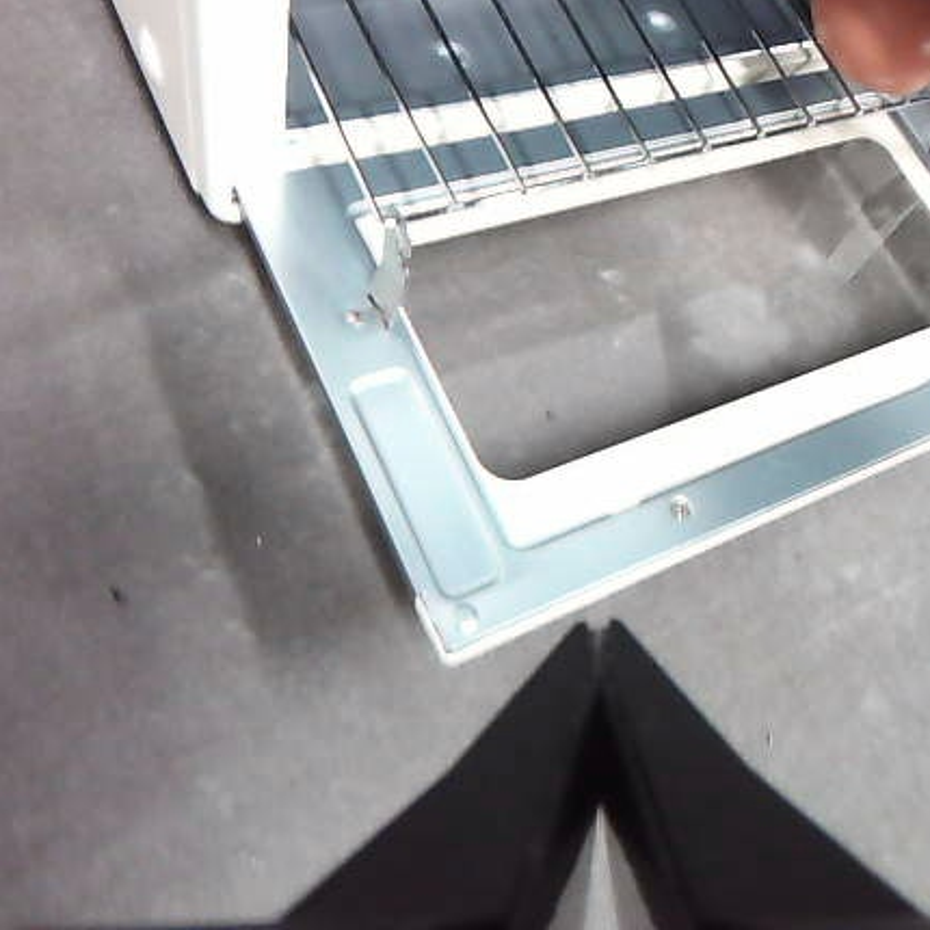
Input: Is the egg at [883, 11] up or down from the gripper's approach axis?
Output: up
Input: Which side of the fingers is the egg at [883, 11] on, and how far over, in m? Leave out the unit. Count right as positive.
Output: 0.090
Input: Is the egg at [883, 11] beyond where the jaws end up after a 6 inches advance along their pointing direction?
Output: yes
